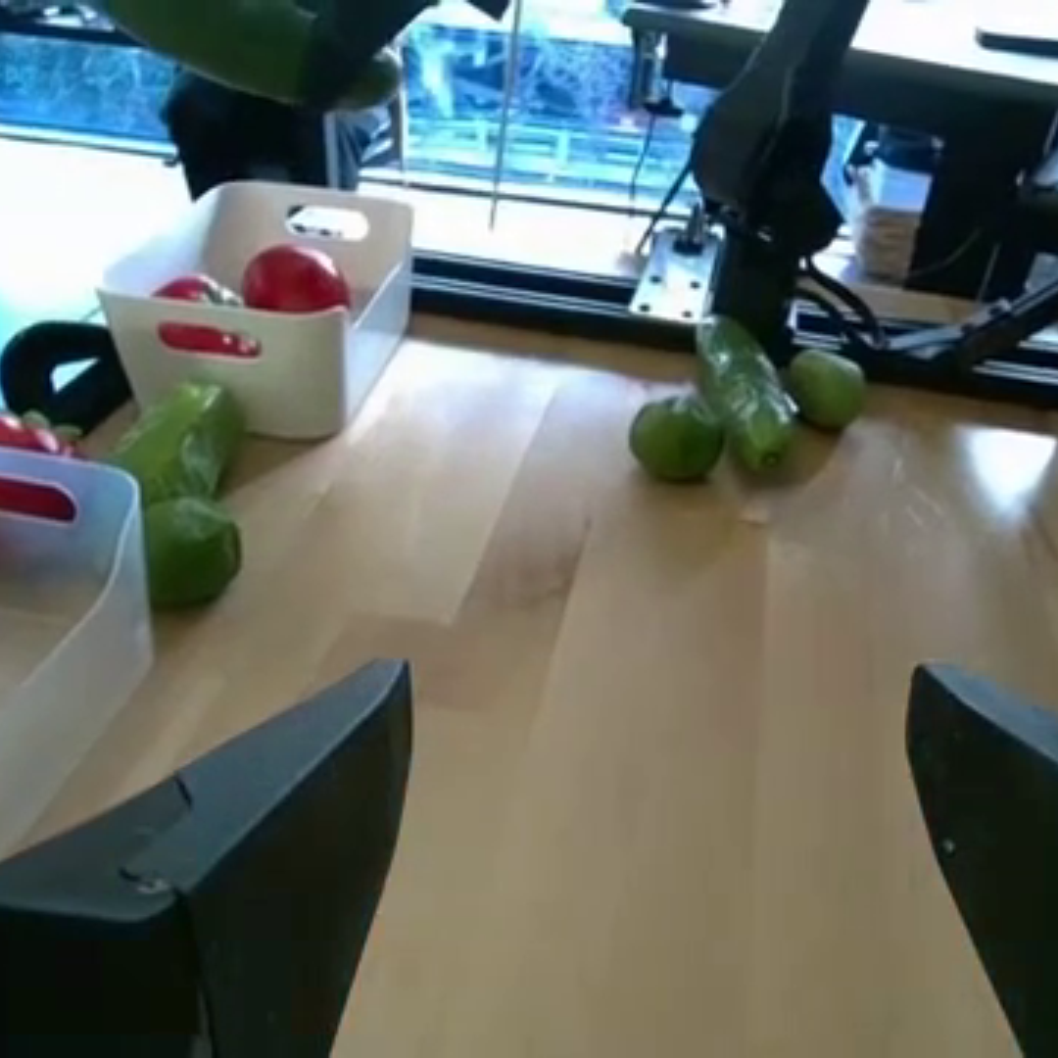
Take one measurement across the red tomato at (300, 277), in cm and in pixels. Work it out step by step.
Physical span ≈ 5.9 cm
Edges: (245, 277), (342, 277)
Span in the image = 342 - 245 = 97 px
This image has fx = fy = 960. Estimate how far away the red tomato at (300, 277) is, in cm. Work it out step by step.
Depth = focal length · physical span / span in the image = 960 · 5.9 / 97 = 58.4 cm
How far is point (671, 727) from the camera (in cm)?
39.9
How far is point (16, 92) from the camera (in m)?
3.438
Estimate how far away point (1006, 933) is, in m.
0.084
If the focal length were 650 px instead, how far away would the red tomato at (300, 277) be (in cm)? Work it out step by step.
Depth = focal length · physical span / span in the image = 650 · 5.9 / 97 = 39.5 cm
